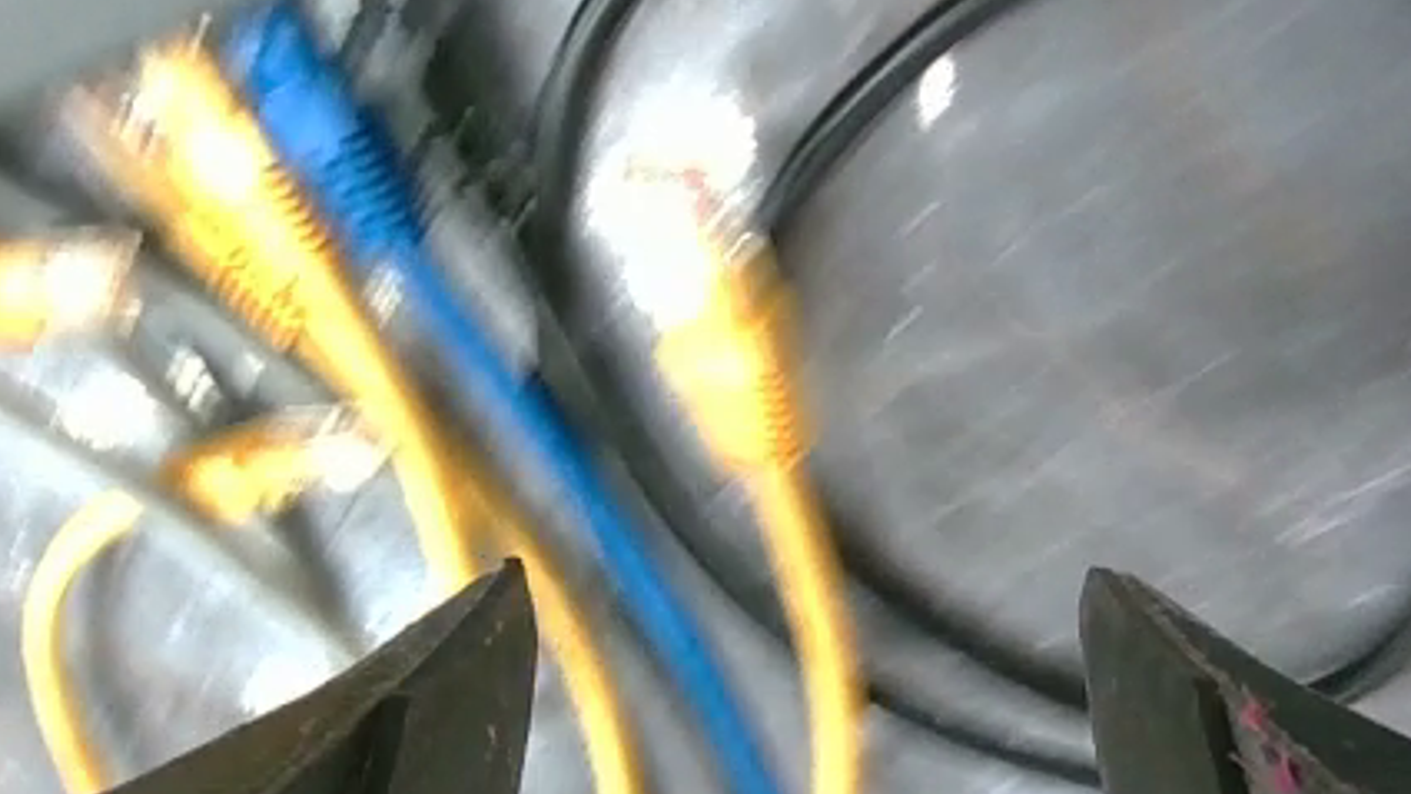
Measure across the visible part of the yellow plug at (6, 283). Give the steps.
True size ≈ 1.5 cm
Endpoints: (4, 241), (10, 348)
Size in the image = √((10 − 4)² + (348 − 241)²) = 107 px
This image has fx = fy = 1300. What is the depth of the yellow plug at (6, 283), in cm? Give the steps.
Depth = focal length × true size / size in the image = 1300 × 1.5 / 107 = 18.2 cm
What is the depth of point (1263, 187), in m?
0.15
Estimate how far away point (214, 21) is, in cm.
15.5
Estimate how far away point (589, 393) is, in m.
0.19
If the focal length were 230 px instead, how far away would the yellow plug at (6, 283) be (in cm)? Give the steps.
Depth = focal length × true size / size in the image = 230 × 1.5 / 107 = 3.2 cm
